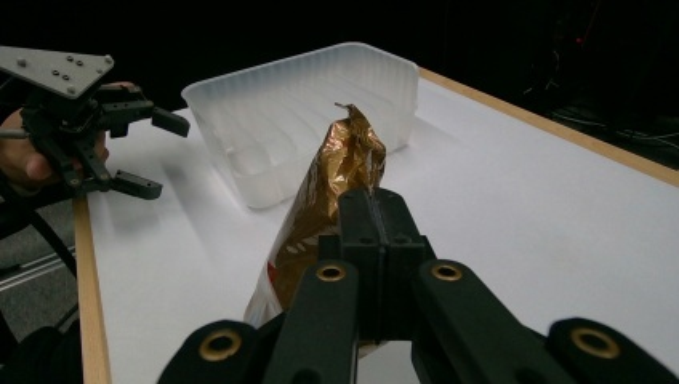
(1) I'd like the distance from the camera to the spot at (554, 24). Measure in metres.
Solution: 1.531 metres
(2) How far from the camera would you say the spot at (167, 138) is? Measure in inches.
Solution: 18.3 inches
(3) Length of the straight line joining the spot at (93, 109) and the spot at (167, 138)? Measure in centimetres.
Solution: 13.1 centimetres
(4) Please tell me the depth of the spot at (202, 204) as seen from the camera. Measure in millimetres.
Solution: 365 millimetres
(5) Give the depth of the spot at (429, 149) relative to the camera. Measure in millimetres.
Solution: 419 millimetres
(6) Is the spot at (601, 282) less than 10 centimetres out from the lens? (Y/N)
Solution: N
